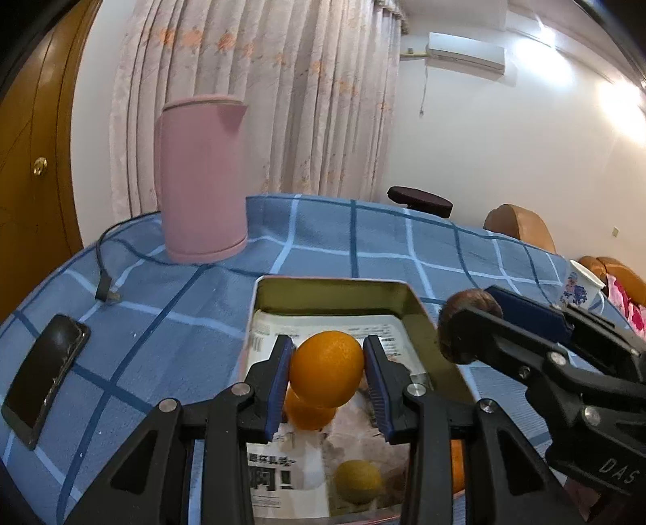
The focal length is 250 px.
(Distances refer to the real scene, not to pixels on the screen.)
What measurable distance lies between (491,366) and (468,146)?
2676 mm

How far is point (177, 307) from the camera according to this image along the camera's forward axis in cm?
22.8

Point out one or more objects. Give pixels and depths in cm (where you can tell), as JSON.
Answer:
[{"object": "orange", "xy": [326, 368], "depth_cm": 10.0}, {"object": "tin tray", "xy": [424, 335], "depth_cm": 20.4}, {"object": "air conditioner", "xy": [464, 51]}]

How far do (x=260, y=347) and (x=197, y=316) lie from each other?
78 mm

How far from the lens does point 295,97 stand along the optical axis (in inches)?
43.23

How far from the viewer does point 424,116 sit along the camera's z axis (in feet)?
6.590

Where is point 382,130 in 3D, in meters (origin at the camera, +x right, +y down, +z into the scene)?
(0.543, -1.418, 2.031)

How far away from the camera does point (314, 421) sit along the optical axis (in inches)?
5.40

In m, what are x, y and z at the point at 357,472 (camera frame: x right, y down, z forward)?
(0.018, 0.107, 0.105)

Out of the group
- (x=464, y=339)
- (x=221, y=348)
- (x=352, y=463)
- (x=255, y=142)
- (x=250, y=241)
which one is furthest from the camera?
(x=255, y=142)

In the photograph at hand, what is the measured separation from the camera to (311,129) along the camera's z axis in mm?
1231

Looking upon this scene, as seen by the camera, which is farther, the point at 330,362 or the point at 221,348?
the point at 221,348

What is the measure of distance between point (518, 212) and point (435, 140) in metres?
1.358

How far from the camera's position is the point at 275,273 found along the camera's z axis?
306mm

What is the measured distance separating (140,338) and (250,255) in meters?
0.194

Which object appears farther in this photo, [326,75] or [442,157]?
[442,157]

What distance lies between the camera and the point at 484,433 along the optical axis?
5.1cm

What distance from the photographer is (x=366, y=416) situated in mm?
160
